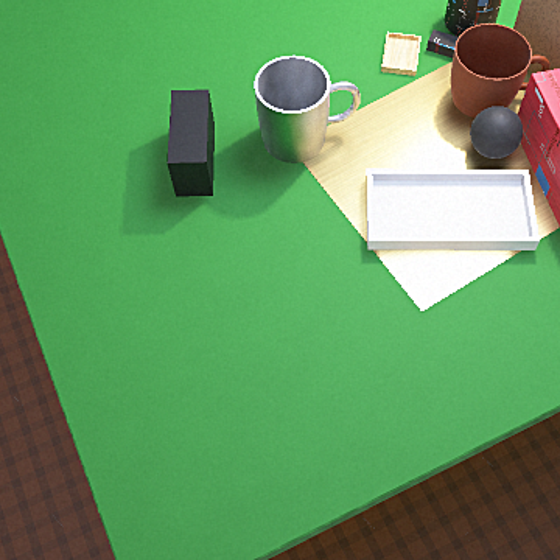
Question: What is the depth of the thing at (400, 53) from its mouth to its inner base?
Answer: 0.8 centimetres

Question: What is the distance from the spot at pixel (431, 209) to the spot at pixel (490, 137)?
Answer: 11.6 centimetres

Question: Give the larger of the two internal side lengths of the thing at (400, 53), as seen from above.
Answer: 6.4 centimetres

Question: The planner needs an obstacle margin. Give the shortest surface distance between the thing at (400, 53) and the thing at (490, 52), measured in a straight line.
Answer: 5.3 centimetres

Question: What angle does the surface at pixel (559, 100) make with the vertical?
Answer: 90 degrees

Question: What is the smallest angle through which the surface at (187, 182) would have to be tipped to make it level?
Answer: 90 degrees

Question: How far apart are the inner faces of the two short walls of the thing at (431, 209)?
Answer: 19.2 centimetres

